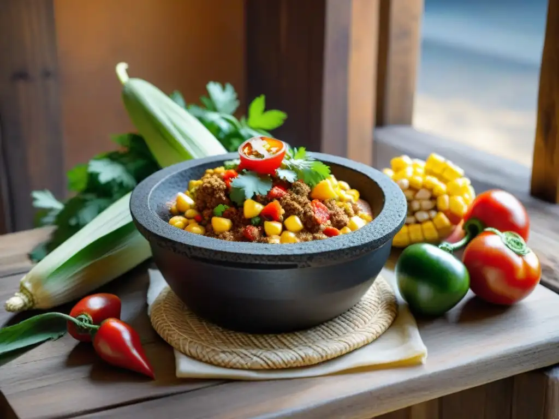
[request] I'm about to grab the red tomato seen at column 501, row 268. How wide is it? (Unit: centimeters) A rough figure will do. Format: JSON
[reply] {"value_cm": 6}
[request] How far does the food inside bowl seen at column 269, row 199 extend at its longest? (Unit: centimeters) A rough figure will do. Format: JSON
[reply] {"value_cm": 15}
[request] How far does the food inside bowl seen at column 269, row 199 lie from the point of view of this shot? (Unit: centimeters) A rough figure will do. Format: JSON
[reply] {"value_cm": 75}
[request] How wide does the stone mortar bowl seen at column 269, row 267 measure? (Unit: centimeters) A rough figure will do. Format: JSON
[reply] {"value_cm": 17}
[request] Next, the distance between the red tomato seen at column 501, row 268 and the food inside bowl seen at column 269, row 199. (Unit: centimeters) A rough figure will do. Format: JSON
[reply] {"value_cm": 19}
